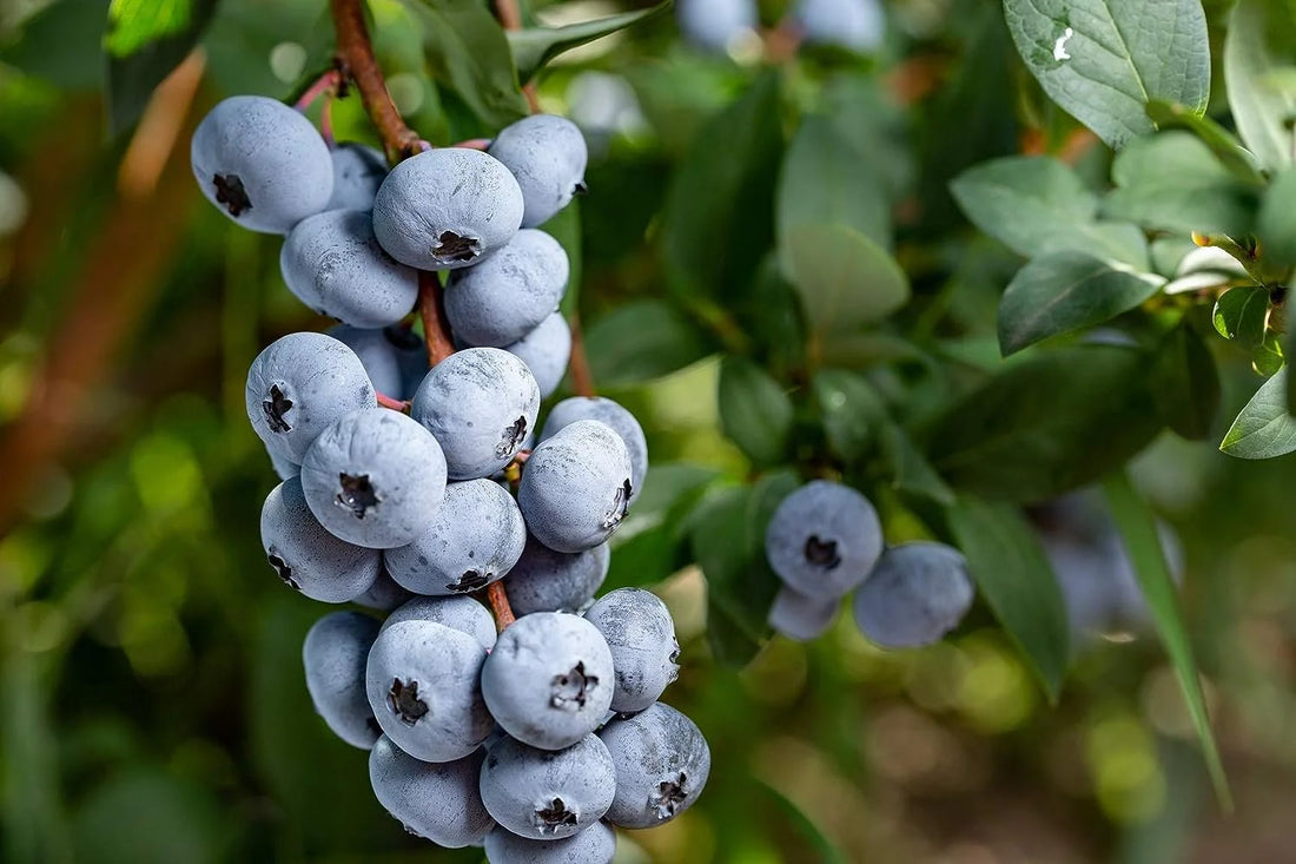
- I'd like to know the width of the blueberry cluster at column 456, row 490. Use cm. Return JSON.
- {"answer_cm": 4}
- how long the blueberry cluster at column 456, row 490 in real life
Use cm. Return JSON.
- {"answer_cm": 8}
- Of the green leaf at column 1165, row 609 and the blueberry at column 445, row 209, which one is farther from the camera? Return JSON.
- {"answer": "green leaf"}
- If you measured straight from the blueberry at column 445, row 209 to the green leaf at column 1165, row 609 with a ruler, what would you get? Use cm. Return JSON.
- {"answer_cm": 11}
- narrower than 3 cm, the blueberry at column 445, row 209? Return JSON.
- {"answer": true}
